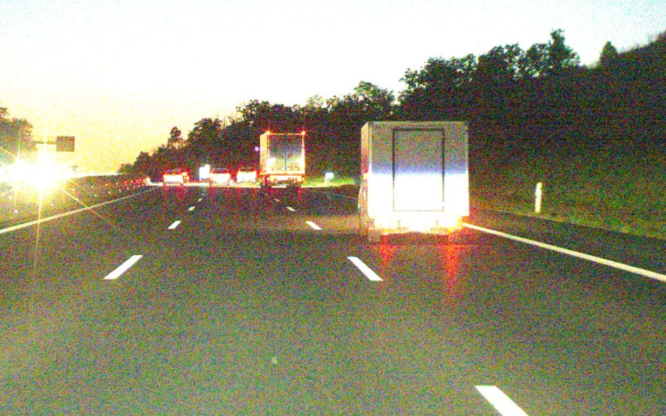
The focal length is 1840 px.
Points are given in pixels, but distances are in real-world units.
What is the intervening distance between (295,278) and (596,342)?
28.2 ft

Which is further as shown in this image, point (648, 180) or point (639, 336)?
point (648, 180)

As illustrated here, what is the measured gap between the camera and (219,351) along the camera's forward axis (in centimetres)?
1496

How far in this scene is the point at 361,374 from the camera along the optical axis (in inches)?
542

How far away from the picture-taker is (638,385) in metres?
13.0

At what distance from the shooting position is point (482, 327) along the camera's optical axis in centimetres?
1727

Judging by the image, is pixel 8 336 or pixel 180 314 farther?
pixel 180 314

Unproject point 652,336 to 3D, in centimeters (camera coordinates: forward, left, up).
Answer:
(1630, -281, -113)

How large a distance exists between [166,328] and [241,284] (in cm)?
630

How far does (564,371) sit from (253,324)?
168 inches

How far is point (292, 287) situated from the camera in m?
22.5

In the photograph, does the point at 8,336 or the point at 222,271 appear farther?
the point at 222,271

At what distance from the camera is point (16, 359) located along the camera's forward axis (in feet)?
46.5

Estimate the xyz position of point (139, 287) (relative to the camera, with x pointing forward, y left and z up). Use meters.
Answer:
(22.23, 2.34, -0.96)

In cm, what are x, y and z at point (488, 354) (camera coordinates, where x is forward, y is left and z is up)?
(1513, -127, -119)

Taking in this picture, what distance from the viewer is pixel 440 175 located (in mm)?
33963

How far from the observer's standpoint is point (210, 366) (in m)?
13.7

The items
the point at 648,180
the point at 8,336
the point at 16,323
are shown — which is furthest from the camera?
the point at 648,180

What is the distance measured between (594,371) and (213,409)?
363 centimetres

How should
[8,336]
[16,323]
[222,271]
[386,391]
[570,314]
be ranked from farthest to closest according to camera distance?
[222,271]
[570,314]
[16,323]
[8,336]
[386,391]

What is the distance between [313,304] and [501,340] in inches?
161

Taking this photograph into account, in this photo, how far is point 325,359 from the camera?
1423cm

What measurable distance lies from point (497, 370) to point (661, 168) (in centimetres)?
5092
